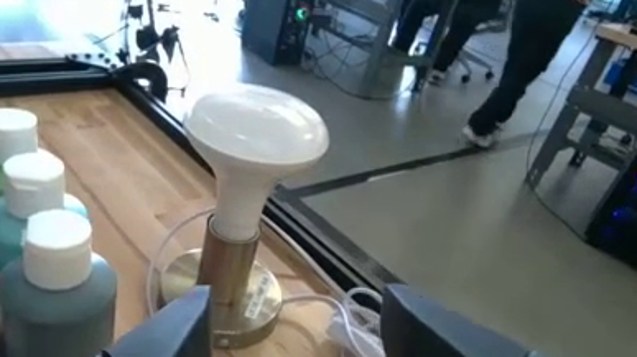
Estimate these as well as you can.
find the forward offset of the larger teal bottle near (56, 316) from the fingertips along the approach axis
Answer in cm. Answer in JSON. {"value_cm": 9}
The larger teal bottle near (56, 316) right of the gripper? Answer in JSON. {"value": false}
